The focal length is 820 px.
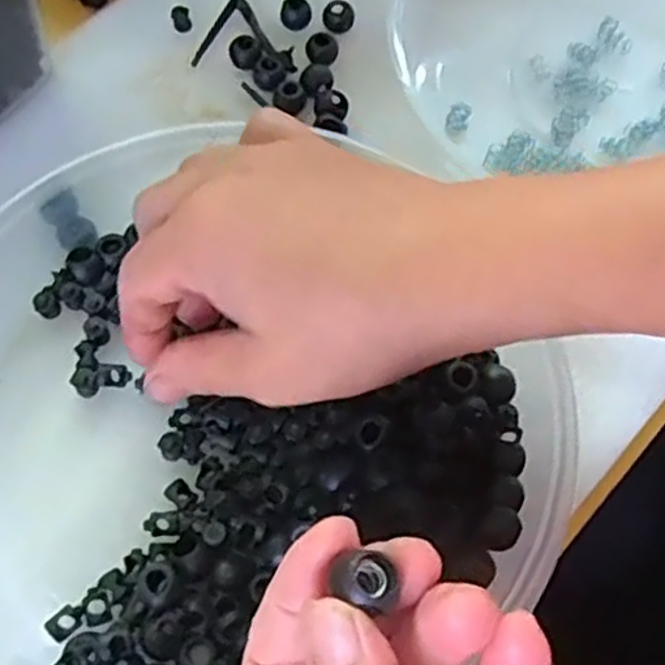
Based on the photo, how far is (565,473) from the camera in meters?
0.275

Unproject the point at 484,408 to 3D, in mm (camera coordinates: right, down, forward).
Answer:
(55, 28, 298)

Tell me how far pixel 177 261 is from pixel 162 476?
0.091m

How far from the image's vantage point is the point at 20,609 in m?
0.286

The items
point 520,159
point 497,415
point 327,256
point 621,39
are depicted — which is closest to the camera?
point 327,256

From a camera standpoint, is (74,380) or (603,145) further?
(603,145)

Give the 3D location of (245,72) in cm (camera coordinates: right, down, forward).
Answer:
(-4.2, -12.6, 39.4)

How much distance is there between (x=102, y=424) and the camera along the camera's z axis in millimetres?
314

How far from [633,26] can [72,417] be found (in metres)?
0.331

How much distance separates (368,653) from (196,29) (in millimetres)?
331

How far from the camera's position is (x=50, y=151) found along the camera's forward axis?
1.232 ft

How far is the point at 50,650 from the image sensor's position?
0.274 m

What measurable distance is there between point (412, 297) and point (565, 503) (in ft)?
0.310

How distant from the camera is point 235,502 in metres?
0.293

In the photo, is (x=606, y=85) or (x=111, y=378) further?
(x=606, y=85)

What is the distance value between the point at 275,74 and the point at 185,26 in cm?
6.0

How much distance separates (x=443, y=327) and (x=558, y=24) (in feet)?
0.846

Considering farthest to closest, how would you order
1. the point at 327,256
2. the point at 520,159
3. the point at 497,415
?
the point at 520,159 > the point at 497,415 > the point at 327,256

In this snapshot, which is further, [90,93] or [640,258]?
[90,93]

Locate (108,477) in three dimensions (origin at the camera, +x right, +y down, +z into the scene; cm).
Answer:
(-8.3, 5.4, 30.4)

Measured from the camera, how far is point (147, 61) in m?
0.403

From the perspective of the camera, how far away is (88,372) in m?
0.316

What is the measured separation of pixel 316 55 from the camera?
397mm
